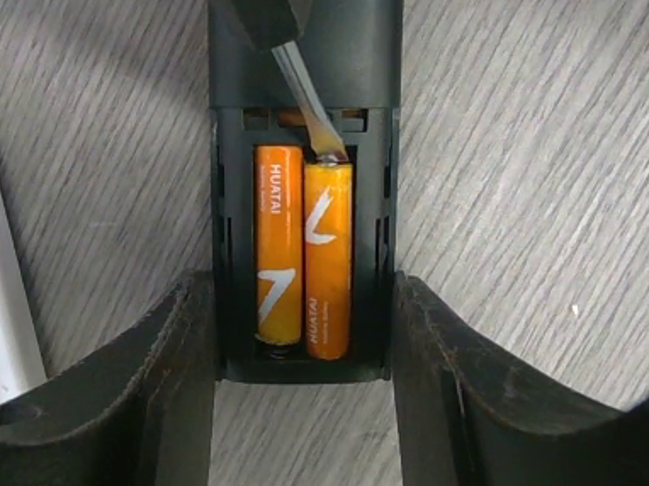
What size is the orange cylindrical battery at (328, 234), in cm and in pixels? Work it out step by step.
True size ~ 4.1 cm
Edges: (328, 165), (328, 359)
Apparent size = 359 - 165 = 194 px
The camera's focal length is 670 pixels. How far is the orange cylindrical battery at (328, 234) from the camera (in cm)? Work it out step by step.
Distance = focal length * true size / apparent size = 670 * 4.1 / 194 = 14.2 cm
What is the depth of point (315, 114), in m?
0.131
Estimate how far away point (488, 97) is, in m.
0.149
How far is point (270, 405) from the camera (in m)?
0.158
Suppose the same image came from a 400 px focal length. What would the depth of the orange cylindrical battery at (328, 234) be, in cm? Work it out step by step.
Distance = focal length * true size / apparent size = 400 * 4.1 / 194 = 8.5 cm
